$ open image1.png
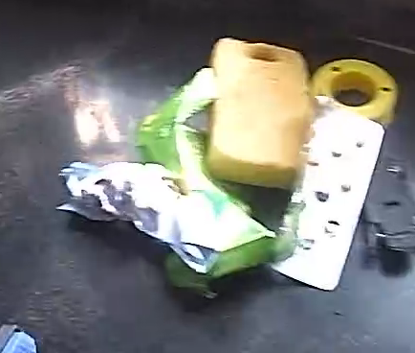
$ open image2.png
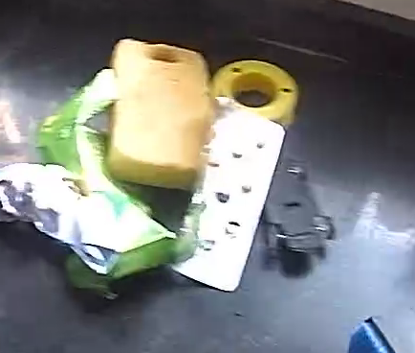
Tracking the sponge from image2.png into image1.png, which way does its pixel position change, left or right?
Right
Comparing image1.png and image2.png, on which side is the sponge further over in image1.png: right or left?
Right
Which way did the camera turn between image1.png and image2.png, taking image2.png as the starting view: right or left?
Left
